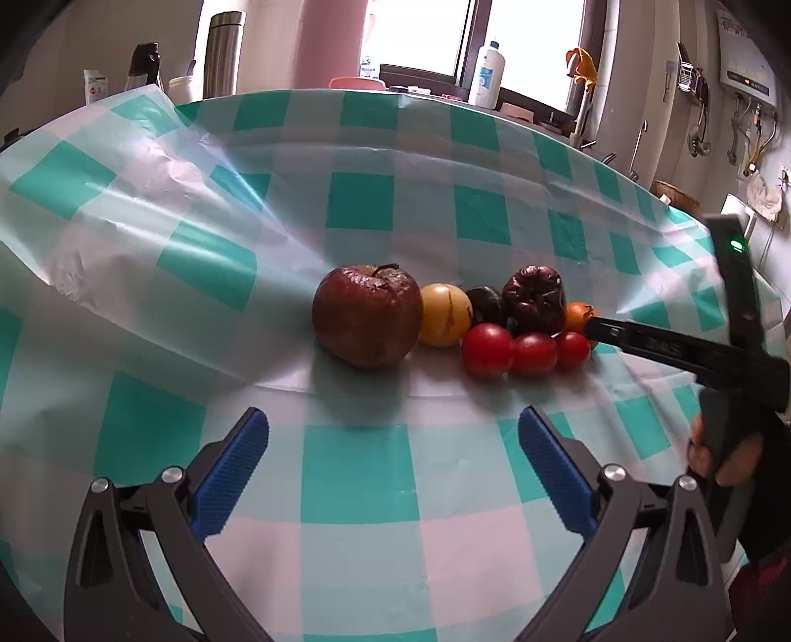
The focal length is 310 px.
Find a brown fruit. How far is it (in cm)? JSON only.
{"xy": [366, 308], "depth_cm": 15.9}
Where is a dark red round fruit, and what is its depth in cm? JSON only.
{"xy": [487, 346], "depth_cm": 18.6}
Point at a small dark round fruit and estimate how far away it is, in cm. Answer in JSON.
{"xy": [572, 346], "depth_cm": 20.4}
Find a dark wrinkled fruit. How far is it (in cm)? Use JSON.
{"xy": [534, 295], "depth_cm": 20.5}
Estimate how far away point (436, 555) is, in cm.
11.0
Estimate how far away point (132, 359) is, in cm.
10.4
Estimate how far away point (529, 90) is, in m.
0.76
